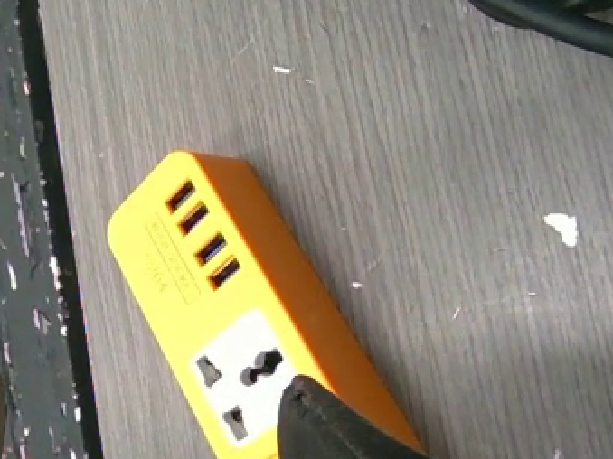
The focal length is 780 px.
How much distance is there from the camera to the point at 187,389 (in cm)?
25.2

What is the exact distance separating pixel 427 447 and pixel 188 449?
3.69 inches

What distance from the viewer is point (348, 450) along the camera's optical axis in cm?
10.3

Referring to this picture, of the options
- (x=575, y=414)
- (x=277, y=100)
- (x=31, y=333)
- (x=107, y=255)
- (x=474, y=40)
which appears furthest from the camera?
(x=31, y=333)

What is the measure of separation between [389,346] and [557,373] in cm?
4.9

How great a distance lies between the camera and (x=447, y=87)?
0.246 meters

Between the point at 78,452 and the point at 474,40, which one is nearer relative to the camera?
the point at 474,40

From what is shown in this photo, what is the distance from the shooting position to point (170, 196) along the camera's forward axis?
25.9cm

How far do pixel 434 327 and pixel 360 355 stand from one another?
0.024 meters

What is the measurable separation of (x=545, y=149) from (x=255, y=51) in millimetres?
105

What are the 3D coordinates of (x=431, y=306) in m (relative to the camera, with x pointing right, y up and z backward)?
(0.036, -0.023, -0.244)

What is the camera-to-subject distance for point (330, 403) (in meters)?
0.125

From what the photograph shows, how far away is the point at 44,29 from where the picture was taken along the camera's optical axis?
342 millimetres

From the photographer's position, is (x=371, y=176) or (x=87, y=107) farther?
(x=87, y=107)

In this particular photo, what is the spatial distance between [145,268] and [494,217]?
0.365 feet

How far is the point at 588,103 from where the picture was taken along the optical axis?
22.6 cm

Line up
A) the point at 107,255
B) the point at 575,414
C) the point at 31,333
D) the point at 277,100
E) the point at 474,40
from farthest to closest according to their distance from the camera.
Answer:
1. the point at 31,333
2. the point at 107,255
3. the point at 277,100
4. the point at 474,40
5. the point at 575,414

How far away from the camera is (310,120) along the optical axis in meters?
0.269

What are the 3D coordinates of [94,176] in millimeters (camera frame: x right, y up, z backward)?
(-89, 23, -321)

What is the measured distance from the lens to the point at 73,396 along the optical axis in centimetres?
32.1

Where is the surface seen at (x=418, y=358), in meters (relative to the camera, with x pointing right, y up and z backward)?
(0.033, -0.039, -0.245)

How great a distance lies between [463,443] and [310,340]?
0.176 feet

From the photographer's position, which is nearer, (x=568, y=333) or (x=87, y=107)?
(x=568, y=333)
